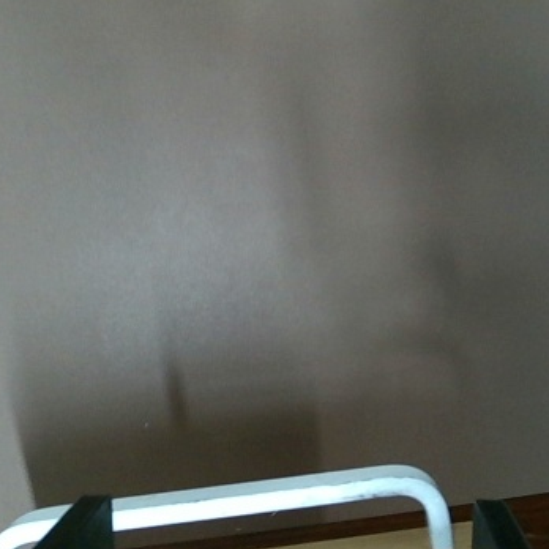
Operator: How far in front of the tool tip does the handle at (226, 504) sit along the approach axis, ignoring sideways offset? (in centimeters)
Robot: 5.5 cm more.
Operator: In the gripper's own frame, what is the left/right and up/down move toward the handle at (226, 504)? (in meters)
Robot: Go 0.028 m left and 0.023 m down.
